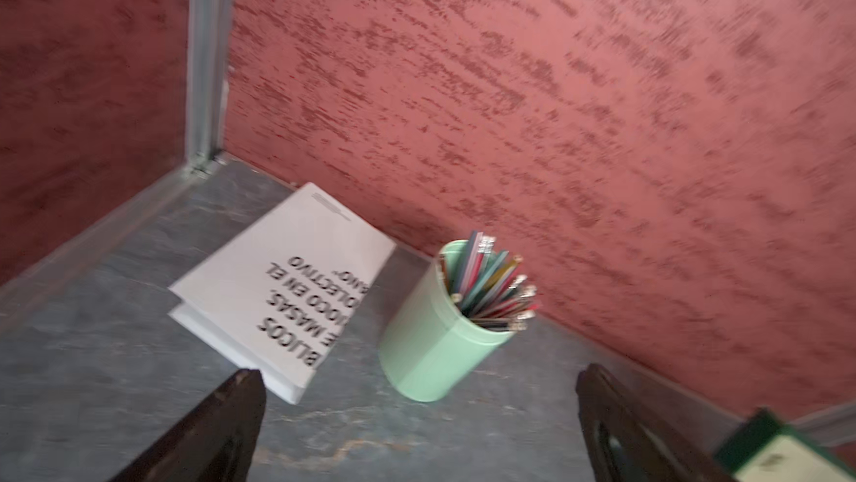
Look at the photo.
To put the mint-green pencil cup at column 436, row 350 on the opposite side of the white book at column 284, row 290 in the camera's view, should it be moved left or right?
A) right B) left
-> B)
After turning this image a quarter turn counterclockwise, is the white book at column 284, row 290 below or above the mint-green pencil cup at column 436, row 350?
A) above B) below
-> B)
